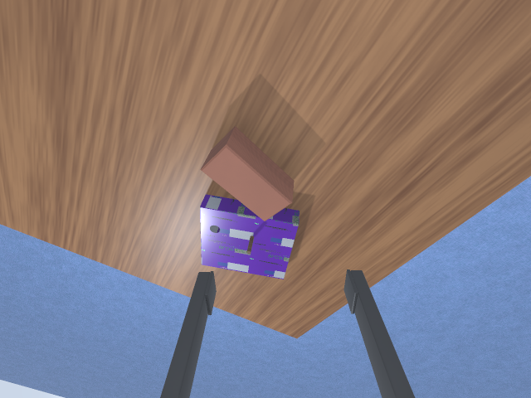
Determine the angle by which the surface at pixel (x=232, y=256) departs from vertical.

90°

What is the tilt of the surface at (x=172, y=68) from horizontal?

0°

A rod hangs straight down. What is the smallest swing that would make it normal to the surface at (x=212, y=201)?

90°

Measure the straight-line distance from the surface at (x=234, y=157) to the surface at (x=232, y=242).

5 inches

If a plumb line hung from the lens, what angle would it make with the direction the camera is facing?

39°

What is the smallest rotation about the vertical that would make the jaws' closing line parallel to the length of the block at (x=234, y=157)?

46°

